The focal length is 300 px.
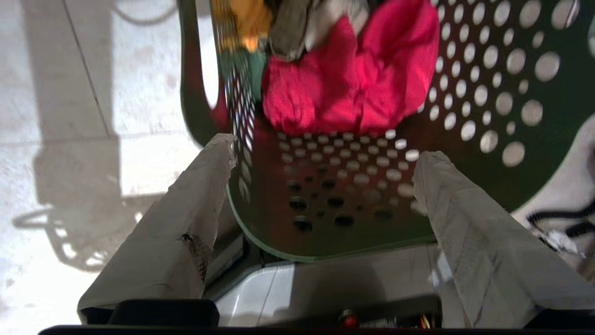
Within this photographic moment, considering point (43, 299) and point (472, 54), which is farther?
point (43, 299)

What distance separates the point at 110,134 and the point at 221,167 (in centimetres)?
45.0

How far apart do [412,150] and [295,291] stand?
0.707ft

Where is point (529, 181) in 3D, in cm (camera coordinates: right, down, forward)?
(19.7, 0.9, 25.4)

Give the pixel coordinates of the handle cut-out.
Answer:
(209,88)

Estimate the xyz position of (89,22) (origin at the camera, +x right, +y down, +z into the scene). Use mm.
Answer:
(-279, -199, 405)

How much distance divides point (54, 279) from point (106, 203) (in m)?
0.212

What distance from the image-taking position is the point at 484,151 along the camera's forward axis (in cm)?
30.6

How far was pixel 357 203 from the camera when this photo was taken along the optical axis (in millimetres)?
300

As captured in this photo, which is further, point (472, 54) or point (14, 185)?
point (14, 185)

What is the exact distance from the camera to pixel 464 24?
1.071 ft

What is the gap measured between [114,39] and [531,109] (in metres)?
0.503

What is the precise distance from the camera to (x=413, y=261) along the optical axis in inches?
14.07

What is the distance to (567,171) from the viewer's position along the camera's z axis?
0.704 meters

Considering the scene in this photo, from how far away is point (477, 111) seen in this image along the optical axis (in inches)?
12.49

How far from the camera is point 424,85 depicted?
1.222 ft

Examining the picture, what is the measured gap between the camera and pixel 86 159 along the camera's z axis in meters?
0.487

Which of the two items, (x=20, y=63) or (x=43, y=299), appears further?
(x=43, y=299)
